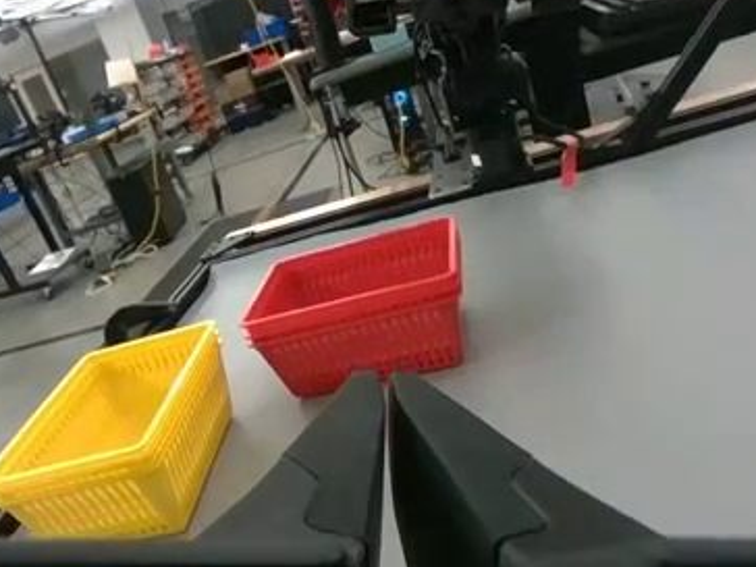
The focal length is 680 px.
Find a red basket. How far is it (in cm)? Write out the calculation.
Pixel: (360, 308)
Endpoints: (248, 341), (461, 287)
Size in the image = sqrt((461 - 248)^2 + (341 - 287)^2) = 220 px
Physical size ≈ 16.0 cm
Distance from the camera = focal length * physical size / size in the image = 680 * 16.0 / 220 = 49.5 cm
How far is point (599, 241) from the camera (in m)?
0.570
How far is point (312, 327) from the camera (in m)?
0.484
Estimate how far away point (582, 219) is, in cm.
62.5
